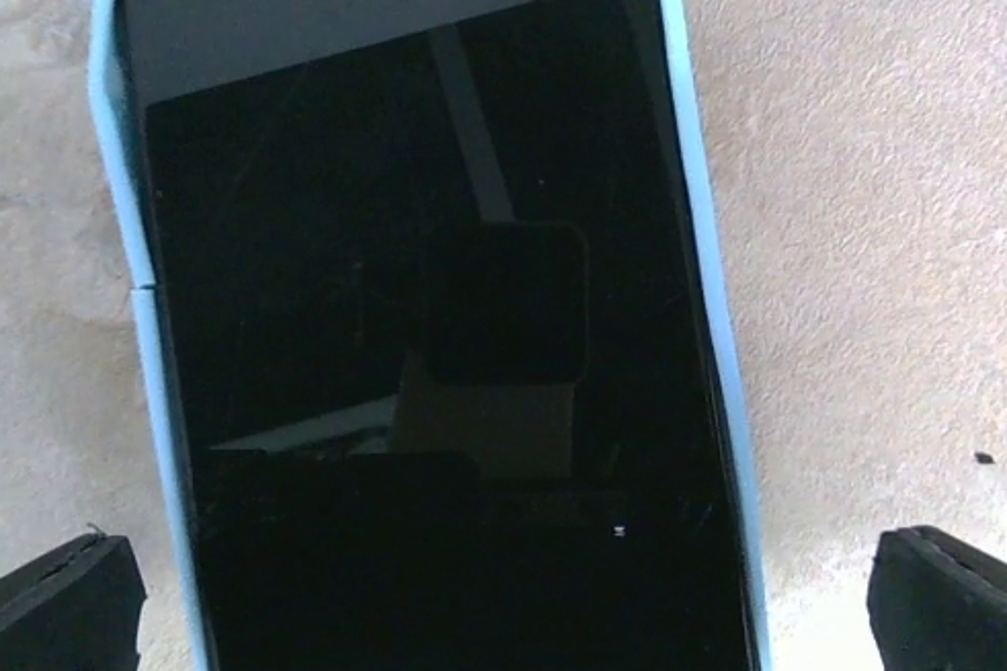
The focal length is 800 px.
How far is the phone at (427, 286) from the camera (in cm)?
10.4
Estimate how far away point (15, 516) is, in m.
0.116
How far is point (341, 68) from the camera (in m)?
0.105
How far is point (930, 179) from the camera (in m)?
0.119
